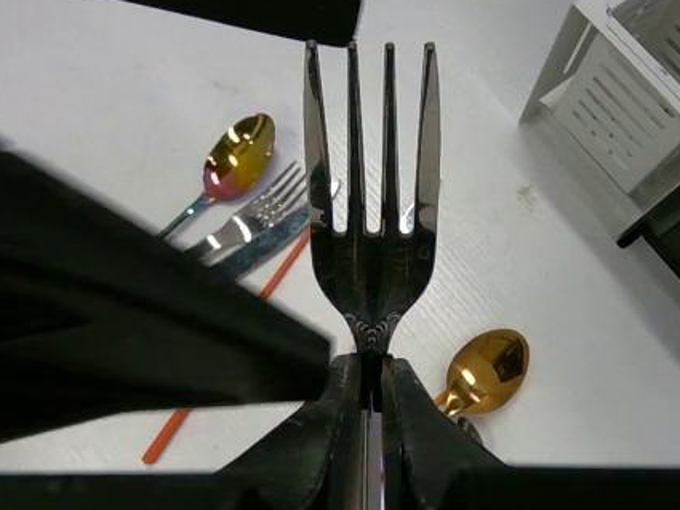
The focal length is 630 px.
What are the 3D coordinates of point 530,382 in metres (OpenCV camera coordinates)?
(0.122, 0.082, 0.394)

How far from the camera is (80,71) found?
0.481 m

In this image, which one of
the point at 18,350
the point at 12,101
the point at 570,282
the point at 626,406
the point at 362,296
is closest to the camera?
the point at 18,350

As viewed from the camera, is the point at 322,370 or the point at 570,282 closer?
the point at 322,370

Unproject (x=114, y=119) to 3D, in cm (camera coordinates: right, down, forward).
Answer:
(-16.2, -9.8, 46.7)

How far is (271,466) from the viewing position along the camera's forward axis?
0.267 ft

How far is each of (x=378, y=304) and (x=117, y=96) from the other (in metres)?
0.400

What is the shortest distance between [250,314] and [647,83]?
0.312 meters

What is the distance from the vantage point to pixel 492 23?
1.564ft

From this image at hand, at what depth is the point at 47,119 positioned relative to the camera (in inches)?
18.48

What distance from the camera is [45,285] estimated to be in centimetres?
6.2

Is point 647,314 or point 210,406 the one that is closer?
point 210,406

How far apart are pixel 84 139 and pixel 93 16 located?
0.105 meters

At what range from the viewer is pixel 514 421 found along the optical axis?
387mm

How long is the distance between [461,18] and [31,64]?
1.064 ft

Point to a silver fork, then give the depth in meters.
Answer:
(373, 272), 0.130 meters

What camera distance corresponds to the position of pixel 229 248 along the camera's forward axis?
1.412 feet

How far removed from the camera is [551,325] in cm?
40.4
